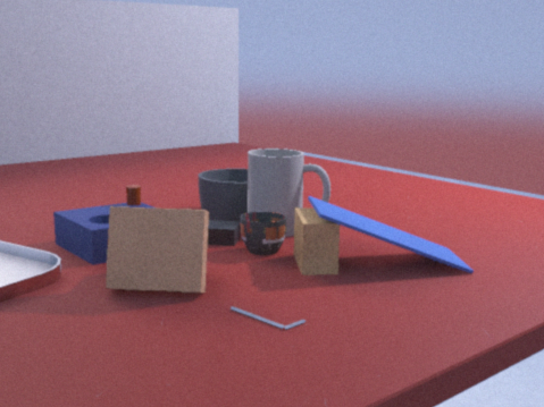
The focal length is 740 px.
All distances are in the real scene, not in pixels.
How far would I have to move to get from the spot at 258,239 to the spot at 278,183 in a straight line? 10.9cm.
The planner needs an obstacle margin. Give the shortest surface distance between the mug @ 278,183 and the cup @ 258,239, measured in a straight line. 4.1cm.
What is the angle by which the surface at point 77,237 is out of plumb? 0°.
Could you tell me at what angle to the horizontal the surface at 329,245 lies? 90°.
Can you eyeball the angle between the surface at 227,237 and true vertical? 0°.
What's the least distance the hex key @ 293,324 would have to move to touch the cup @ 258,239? 17.5cm.
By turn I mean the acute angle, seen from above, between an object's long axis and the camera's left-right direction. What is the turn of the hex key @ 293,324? 45°.
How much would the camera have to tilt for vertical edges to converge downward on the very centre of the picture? 78°.
